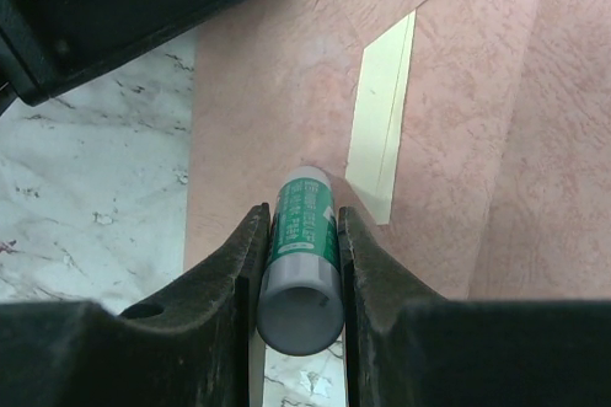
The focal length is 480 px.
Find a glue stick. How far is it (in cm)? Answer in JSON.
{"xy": [301, 239], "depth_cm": 12.0}
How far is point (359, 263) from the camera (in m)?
0.10
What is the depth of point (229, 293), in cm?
8.3
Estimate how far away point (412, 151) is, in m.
0.16
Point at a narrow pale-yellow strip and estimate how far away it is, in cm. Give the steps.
Position in the image: (381, 116)
Edges: (366, 205), (390, 28)
Span in pixels = √((390 − 366)² + (205 − 28)²) = 179 px
Physical span ≈ 6.1 cm
Depth = focal length × physical span / span in pixels = 480 × 6.1 / 179 = 16.4 cm
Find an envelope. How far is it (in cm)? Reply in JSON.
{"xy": [547, 103], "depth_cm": 15.1}
